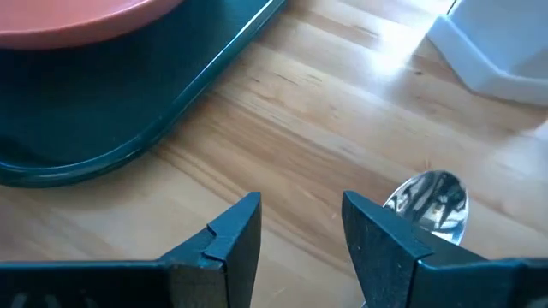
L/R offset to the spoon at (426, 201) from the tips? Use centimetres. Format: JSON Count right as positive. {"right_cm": 6.8}
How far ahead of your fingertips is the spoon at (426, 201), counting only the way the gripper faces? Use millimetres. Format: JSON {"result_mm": 34}
